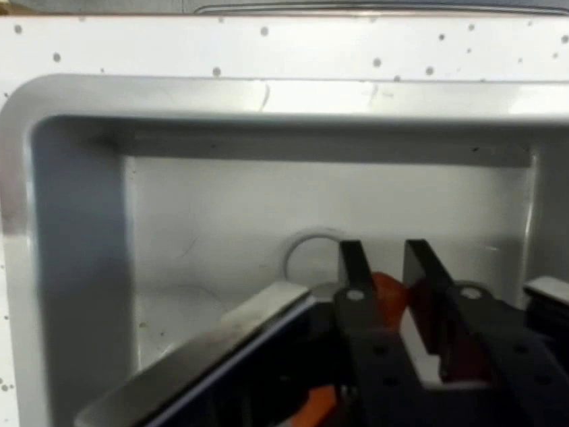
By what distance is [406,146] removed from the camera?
24.0cm

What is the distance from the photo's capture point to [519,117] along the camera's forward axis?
0.535 feet

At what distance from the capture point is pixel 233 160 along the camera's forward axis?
0.254 m

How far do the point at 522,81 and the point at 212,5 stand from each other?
631mm

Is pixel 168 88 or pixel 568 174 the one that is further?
pixel 568 174

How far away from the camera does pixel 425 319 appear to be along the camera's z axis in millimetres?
142

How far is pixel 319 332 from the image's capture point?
12.3 centimetres

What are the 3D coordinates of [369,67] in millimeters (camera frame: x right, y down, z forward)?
(29, -49, 167)

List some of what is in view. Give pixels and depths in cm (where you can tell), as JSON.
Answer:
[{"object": "drumstick", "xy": [390, 297]}, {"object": "sink", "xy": [212, 97], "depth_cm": 17.9}]

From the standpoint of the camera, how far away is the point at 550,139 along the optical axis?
213 mm

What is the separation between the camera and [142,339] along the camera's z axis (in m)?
0.275

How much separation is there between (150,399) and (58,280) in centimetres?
15.1

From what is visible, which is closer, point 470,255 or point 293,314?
point 293,314

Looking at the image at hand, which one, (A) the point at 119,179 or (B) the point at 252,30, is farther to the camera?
(A) the point at 119,179

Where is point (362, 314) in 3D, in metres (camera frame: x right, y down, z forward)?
(0.018, 0.023, 0.114)

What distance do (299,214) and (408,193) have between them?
5.6 centimetres

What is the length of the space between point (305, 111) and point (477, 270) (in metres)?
0.129

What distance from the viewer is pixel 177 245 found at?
264mm
